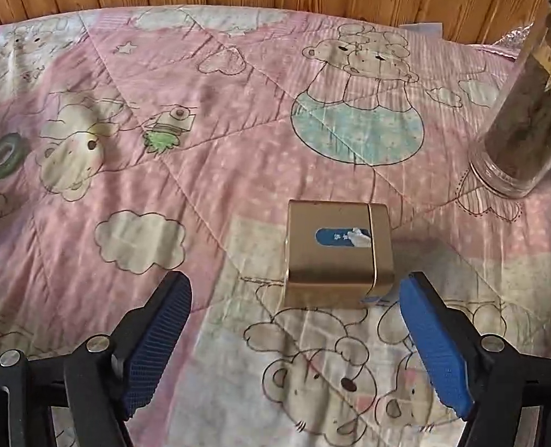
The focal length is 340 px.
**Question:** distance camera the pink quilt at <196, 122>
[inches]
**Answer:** ~10.1 in

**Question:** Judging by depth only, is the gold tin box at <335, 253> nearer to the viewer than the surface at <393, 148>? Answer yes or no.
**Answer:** yes

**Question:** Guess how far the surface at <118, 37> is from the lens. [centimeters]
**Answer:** ~32.9 cm

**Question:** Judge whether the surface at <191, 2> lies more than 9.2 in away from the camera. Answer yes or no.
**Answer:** yes

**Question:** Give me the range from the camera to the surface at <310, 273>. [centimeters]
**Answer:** ~15.1 cm

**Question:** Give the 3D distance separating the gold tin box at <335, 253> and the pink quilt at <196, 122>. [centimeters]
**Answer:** ~16.6 cm

